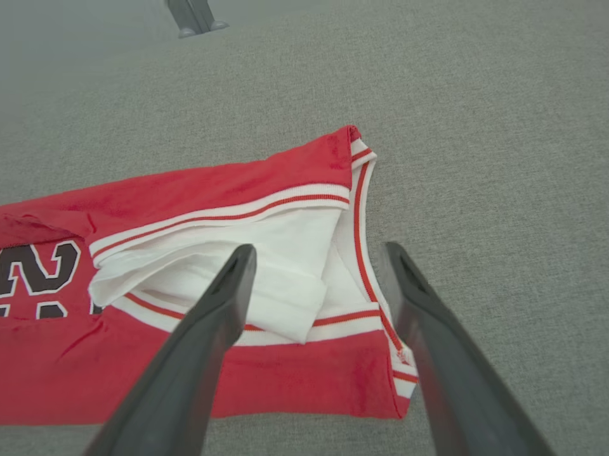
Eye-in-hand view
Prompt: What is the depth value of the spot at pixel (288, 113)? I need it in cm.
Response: 25.6cm

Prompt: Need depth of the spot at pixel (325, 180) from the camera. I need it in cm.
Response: 18.3cm

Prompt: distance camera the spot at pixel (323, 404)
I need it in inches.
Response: 6.4in

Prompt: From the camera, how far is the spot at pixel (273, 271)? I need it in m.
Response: 0.175m

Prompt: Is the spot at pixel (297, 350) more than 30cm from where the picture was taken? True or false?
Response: false

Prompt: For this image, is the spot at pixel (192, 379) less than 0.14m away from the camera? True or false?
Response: true

